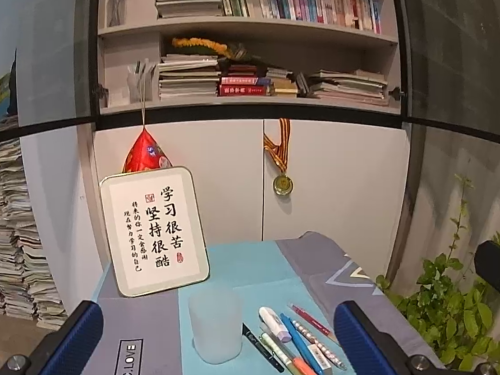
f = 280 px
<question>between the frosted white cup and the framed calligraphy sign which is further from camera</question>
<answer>framed calligraphy sign</answer>
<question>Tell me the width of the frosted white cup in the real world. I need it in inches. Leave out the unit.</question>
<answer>2.7</answer>
